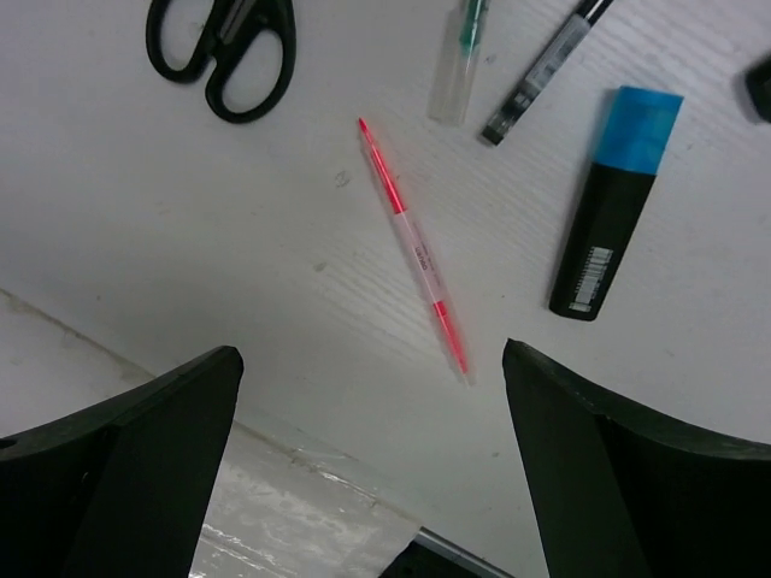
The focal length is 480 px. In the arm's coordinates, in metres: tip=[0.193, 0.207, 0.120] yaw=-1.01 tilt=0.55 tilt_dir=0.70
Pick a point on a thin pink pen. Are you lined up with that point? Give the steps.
Thin pink pen: at (405, 223)
Going straight down, the gripper lands at: (393, 269)
Error right in the picture ≈ 0.005 m
Error up in the picture ≈ 0.024 m
Picture right, in the arm's axes = (cos(yaw), sin(yaw)) = (cos(-1.01), sin(-1.01)) = (0.532, -0.847)
Picture up, in the arm's axes = (-sin(yaw), cos(yaw)) = (0.847, 0.532)
Move = error right · picture right + error up · picture up = 0.005 · (0.532, -0.847) + 0.024 · (0.847, 0.532) = (0.023, 0.009) m
Target = tip + move = (0.193, 0.207) + (0.023, 0.009) = (0.216, 0.216) m
Length of the move = √(0.023² + 0.009²) = 0.025 m
Lined up (within 0.02 m)? 0.025 ≥ 0.02, so no
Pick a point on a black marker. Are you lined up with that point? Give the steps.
Black marker: at (566, 47)
Going straight down, the gripper lands at: (393, 269)
Error right in the picture ≈ 0.073 m
Error up in the picture ≈ 0.099 m
Picture right, in the arm's axes = (cos(yaw), sin(yaw)) = (cos(-1.01), sin(-1.01)) = (0.532, -0.847)
Picture up, in the arm's axes = (-sin(yaw), cos(yaw)) = (0.847, 0.532)
Move = error right · picture right + error up · picture up = 0.073 · (0.532, -0.847) + 0.099 · (0.847, 0.532) = (0.123, -0.009) m
Target = tip + move = (0.193, 0.207) + (0.123, -0.009) = (0.316, 0.198) m
Length of the move = √(0.123² + (-0.009)²) = 0.123 m
Lined up (within 0.02 m)? 0.123 ≥ 0.02, so no
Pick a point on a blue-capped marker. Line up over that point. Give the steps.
Blue-capped marker: at (643, 114)
Going straight down, the gripper lands at: (393, 269)
Error right in the picture ≈ 0.104 m
Error up in the picture ≈ 0.072 m
Picture right, in the arm's axes = (cos(yaw), sin(yaw)) = (cos(-1.01), sin(-1.01)) = (0.532, -0.847)
Picture up, in the arm's axes = (-sin(yaw), cos(yaw)) = (0.847, 0.532)
Move = error right · picture right + error up · picture up = 0.104 · (0.532, -0.847) + 0.072 · (0.847, 0.532) = (0.116, -0.050) m
Target = tip + move = (0.193, 0.207) + (0.116, -0.050) = (0.309, 0.157) m
Length of the move = √(0.116² + (-0.050)²) = 0.126 m
Already lined up (within 0.02 m)? 0.126 ≥ 0.02, so no
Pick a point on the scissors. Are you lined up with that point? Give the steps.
Scissors: at (236, 23)
Going straight down, the gripper lands at: (393, 269)
Error right in the picture ≈ -0.065 m
Error up in the picture ≈ 0.111 m
Picture right, in the arm's axes = (cos(yaw), sin(yaw)) = (cos(-1.01), sin(-1.01)) = (0.532, -0.847)
Picture up, in the arm's axes = (-sin(yaw), cos(yaw)) = (0.847, 0.532)
Move = error right · picture right + error up · picture up = -0.065 · (0.532, -0.847) + 0.111 · (0.847, 0.532) = (0.059, 0.114) m
Target = tip + move = (0.193, 0.207) + (0.059, 0.114) = (0.252, 0.321) m
Length of the move = √(0.059² + 0.114²) = 0.128 m
Lined up (within 0.02 m)? 0.128 ≥ 0.02, so no
